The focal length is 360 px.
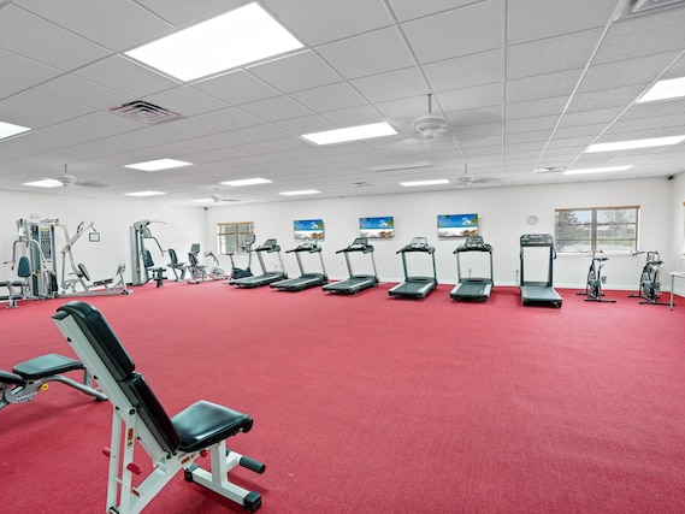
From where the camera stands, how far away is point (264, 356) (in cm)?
418

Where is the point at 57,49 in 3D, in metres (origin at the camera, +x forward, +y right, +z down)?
(2.36, -1.91, -1.38)

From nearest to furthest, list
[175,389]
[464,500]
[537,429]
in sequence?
[464,500]
[537,429]
[175,389]

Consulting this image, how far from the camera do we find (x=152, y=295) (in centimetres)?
920

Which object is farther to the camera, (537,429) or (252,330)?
(252,330)

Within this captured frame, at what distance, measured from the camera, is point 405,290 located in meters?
7.91

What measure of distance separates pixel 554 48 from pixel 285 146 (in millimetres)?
3395

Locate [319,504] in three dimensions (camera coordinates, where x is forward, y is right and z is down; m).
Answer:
(1.87, -0.12, 1.30)

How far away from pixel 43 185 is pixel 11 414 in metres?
6.89

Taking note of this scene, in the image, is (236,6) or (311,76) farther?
(311,76)

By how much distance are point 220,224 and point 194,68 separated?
11398 millimetres

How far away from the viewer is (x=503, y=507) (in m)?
1.85

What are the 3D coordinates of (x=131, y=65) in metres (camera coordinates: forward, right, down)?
(2.60, -1.55, -1.40)

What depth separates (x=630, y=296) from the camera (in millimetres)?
7741

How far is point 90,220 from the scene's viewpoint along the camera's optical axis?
10.1m

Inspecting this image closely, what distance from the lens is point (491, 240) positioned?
31.8ft

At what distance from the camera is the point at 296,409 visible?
2893 millimetres

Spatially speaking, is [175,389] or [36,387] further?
[175,389]

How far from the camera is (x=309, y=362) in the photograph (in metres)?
3.95

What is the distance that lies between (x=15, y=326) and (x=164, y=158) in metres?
3.85

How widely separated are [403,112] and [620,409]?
3277mm

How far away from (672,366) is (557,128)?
2.86 meters

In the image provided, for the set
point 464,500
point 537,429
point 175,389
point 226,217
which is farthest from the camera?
point 226,217
